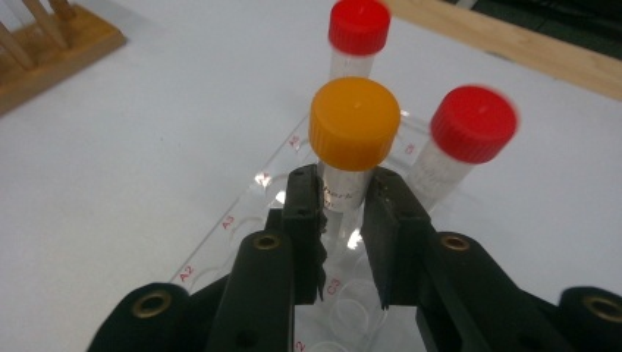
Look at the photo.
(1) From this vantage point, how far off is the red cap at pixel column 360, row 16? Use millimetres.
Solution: about 106 mm
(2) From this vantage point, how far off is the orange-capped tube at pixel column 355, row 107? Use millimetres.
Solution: about 59 mm
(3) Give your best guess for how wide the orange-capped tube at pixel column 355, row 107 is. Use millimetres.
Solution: about 15 mm
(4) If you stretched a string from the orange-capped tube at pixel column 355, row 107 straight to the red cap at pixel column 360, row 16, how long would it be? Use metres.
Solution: about 0.063 m
